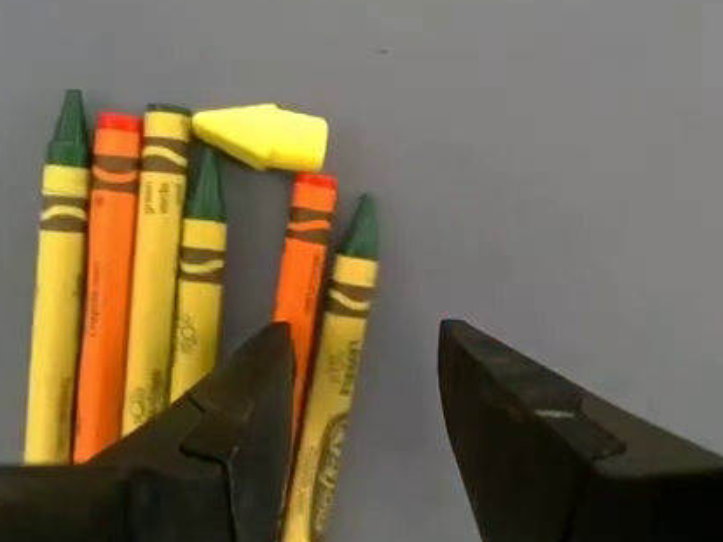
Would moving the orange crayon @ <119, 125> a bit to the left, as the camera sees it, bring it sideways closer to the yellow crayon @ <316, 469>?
no
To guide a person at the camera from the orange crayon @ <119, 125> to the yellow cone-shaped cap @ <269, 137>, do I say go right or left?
right
